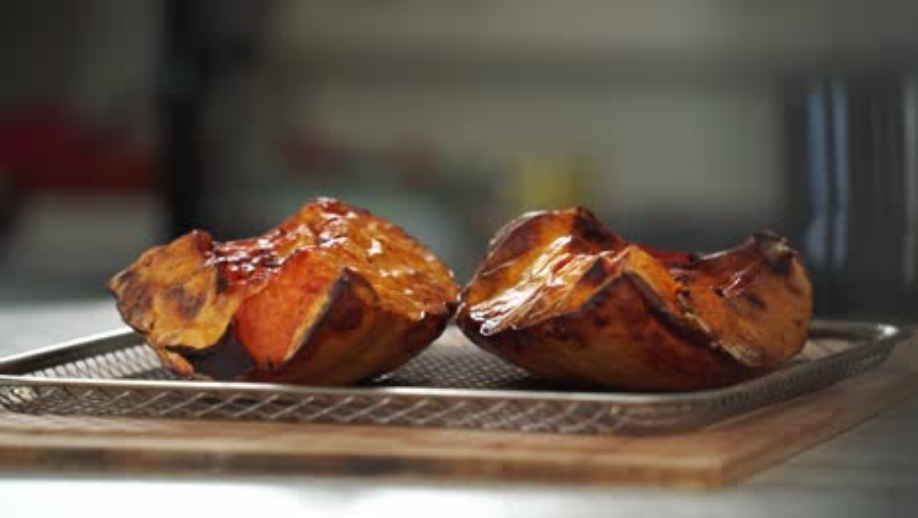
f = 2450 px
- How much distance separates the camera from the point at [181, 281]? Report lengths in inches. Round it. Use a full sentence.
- In camera coordinates, the point at [181, 281] has a depth of 39 inches.
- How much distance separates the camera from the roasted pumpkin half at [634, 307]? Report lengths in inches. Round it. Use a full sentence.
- In camera coordinates, the roasted pumpkin half at [634, 307] has a depth of 36 inches.
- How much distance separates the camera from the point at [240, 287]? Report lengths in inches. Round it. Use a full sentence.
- In camera coordinates, the point at [240, 287] has a depth of 38 inches.
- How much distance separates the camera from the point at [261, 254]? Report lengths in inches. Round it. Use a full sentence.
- In camera coordinates, the point at [261, 254] has a depth of 40 inches.
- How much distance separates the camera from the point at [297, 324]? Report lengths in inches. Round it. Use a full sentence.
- In camera coordinates, the point at [297, 324] has a depth of 37 inches.
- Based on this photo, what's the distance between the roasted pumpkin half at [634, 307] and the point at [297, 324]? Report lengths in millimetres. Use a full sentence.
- The distance from the roasted pumpkin half at [634, 307] to the point at [297, 324] is 130 millimetres.
